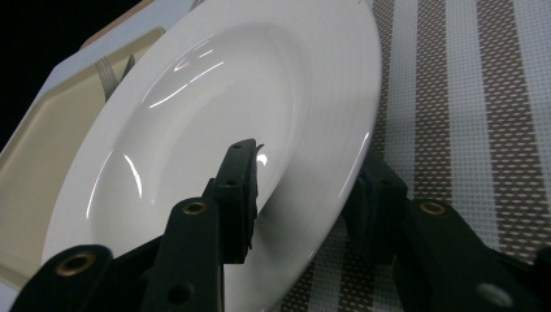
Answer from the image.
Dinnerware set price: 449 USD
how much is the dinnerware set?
The dinnerware set is 449 USD.
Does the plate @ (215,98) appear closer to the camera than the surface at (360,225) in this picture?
nope
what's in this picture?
A black two-finger gripper has a glossy white plate by its rim over a striped woven cloth, with a cream tray and a fork off to the left.
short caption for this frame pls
Gripper holding a tilted white plate
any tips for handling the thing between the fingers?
Keep a gentle but firm grip on the rim and lower it slowly so it doesn't slip or chip.
